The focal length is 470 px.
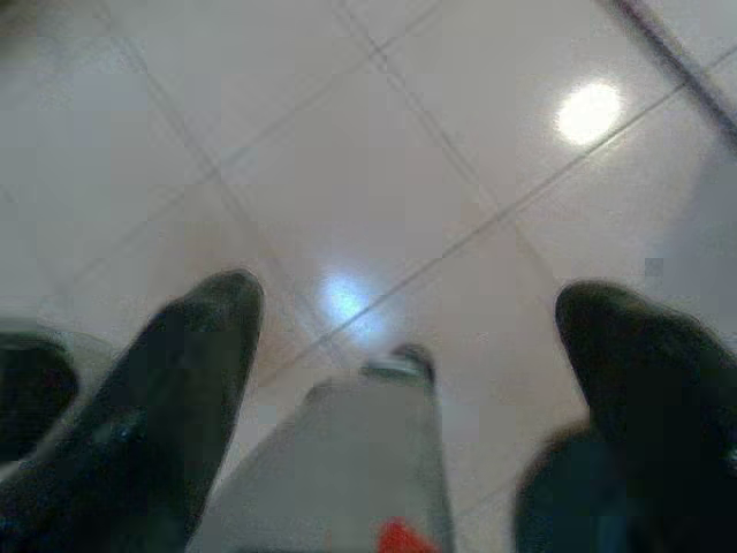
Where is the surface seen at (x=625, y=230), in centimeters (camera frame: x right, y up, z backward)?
(34.0, 5.2, -59.7)

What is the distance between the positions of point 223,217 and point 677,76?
641mm

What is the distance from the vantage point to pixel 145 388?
59mm

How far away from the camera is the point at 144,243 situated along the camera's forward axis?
0.695 m

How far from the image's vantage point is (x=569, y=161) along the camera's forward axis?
60.9 cm

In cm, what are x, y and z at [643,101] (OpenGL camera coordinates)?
(36.5, 22.1, -59.9)

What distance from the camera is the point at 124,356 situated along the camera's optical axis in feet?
0.208

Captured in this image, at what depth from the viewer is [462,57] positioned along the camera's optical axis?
633 millimetres

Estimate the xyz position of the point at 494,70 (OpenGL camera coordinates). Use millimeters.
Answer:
(176, 273, -626)

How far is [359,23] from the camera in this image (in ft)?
2.157

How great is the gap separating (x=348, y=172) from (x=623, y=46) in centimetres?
40.2

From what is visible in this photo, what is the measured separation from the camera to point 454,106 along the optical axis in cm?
63.1

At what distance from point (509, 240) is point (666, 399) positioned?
1.867 feet

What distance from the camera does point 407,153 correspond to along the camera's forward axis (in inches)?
25.13

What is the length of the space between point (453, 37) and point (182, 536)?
691 mm

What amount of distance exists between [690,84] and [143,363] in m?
0.729

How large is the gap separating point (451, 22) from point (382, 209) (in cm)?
27.8

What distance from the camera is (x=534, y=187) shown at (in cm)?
61.3
